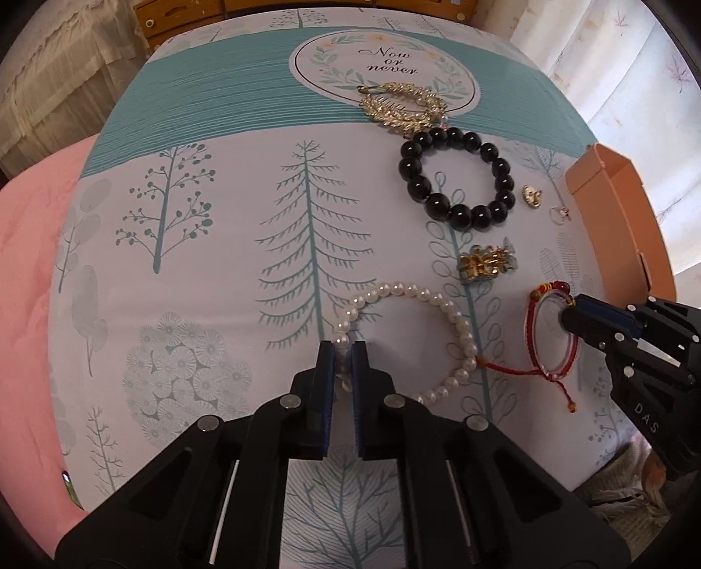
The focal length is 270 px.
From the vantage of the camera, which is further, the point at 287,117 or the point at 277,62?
the point at 277,62

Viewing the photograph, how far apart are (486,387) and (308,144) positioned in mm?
194

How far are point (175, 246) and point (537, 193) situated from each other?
0.872 feet

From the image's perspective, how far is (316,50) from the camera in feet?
0.72

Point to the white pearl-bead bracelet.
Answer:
(438, 302)

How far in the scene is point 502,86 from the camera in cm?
22.7

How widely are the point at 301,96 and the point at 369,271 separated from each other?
0.16m

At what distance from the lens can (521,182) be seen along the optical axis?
176 millimetres

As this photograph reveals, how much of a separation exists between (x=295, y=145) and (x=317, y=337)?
0.424ft

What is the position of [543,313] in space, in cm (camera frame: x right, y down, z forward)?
(13.5, 2.6, 14.4)

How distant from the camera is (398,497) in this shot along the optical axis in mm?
109

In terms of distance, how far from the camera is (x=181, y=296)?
0.14 meters

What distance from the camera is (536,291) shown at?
135 mm

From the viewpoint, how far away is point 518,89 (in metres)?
0.23

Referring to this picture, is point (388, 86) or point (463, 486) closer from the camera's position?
point (463, 486)

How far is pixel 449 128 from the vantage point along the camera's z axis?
0.17 m

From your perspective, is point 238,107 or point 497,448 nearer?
point 497,448

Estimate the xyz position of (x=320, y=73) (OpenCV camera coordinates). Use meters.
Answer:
(-0.022, -0.191, 0.202)
